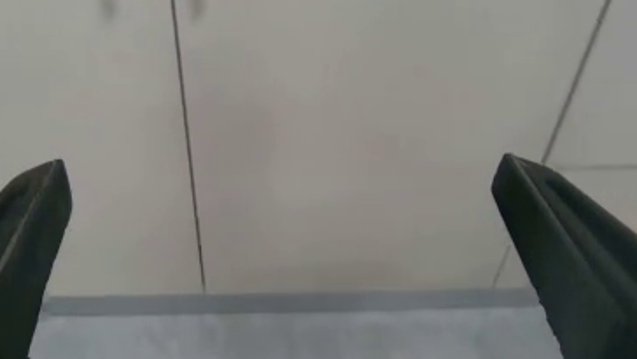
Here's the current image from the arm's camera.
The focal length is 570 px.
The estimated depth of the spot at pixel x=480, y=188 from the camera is 710 millimeters.
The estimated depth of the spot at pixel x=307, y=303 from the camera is 881 millimeters.
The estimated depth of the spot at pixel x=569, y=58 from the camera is 612 millimeters.
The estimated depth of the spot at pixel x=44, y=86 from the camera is 555 millimeters.
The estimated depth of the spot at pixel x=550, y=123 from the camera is 660 millimeters.
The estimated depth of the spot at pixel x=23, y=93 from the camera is 558 millimeters.
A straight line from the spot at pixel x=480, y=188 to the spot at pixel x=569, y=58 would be 174 millimeters long.
